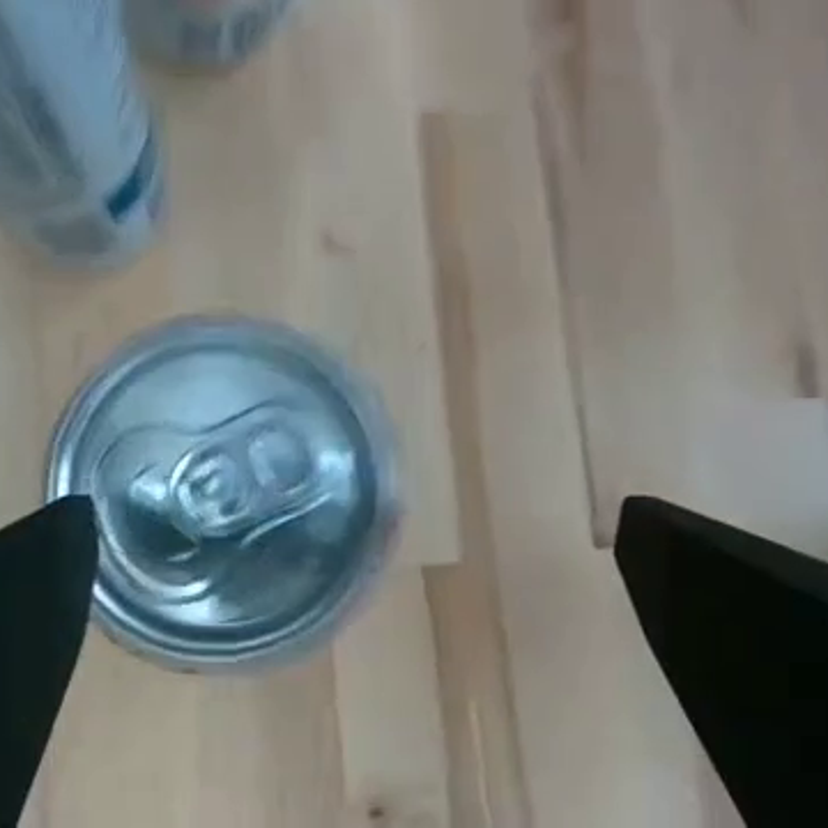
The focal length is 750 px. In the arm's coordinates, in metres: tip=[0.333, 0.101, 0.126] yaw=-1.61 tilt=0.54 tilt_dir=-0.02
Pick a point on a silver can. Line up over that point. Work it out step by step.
Silver can: at (221, 445)
Spot straight below the gripper: (371, 533)
Error right in the picture: about -0.025 m
Error up in the picture: about 0.014 m
Picture right, in the arm's axes = (cos(yaw), sin(yaw)) = (cos(-1.61), sin(-1.61)) = (-0.039, -0.999)
Picture up, in the arm's axes = (-sin(yaw), cos(yaw)) = (0.999, -0.039)
Move = error right * picture right + error up * picture up = -0.025 * (-0.039, -0.999) + 0.014 * (0.999, -0.039) = (0.015, 0.024) m
Target = tip + move = (0.333, 0.101) + (0.015, 0.024) = (0.348, 0.125) m
Distance to move = sqrt(0.015^2 + 0.024^2) = 0.028 m
Lined up before moving (within 0.02 m)? 0.028 >= 0.02, so no
